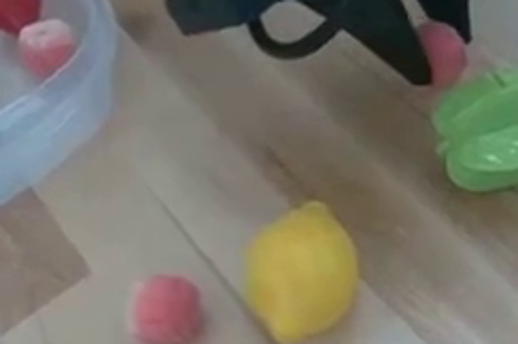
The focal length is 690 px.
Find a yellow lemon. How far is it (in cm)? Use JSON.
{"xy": [300, 253], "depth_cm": 25.2}
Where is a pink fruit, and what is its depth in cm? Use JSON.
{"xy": [164, 311], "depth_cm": 26.5}
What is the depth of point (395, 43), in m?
0.293
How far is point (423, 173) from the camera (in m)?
0.307
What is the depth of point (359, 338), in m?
0.274
